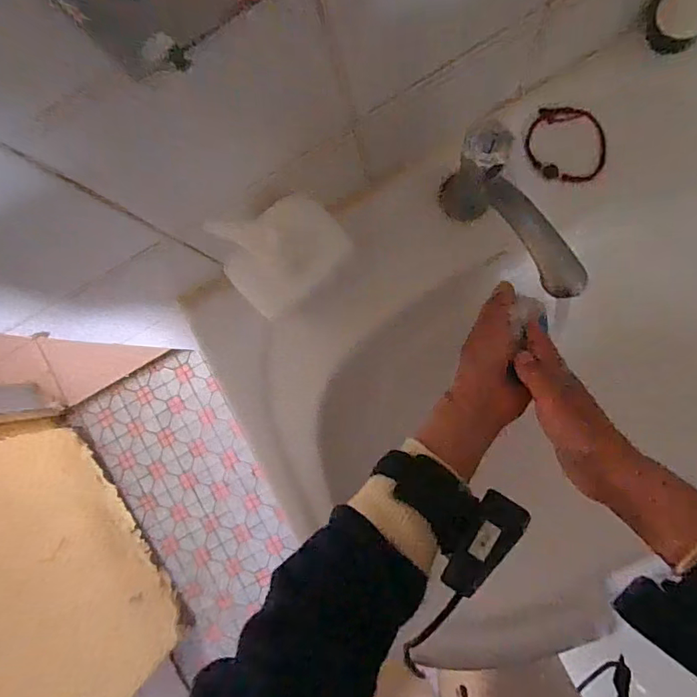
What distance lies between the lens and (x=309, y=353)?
1.570ft

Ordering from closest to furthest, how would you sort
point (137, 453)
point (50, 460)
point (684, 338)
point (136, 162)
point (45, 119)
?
point (45, 119) < point (136, 162) < point (684, 338) < point (50, 460) < point (137, 453)

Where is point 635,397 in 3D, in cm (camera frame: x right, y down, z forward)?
(28.7, 4.9, 51.1)

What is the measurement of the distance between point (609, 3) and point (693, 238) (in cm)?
21.7

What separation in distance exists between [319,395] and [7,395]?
3.953 ft

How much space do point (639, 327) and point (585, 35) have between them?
27.1cm

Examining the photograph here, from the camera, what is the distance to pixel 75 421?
4.277ft

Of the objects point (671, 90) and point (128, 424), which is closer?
point (671, 90)

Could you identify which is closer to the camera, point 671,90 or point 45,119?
point 45,119

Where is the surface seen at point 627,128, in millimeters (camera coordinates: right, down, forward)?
(255, -201, 468)

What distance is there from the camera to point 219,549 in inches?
49.11

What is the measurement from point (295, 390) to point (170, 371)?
91.9cm

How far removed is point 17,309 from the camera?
0.382 m

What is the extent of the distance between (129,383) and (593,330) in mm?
1130

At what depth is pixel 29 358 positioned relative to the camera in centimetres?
133.8

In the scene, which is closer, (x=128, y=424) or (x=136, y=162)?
(x=136, y=162)

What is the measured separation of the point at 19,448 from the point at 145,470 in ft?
0.945

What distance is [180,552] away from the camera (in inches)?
49.20

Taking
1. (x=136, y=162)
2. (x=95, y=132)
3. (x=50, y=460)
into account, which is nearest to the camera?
(x=95, y=132)

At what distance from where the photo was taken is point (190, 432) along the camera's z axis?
1.292m

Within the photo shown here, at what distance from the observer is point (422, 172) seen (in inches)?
17.83

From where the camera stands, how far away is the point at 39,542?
1047 mm

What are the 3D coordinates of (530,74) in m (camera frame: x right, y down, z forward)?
(0.167, -0.251, 0.468)
